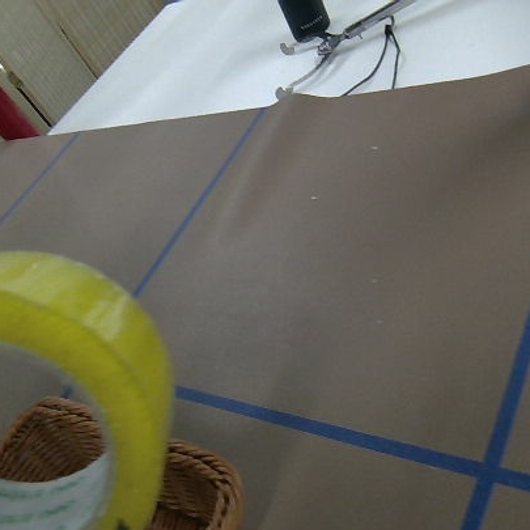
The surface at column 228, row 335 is 0.000 meters above the work surface.
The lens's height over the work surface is 0.355 meters.
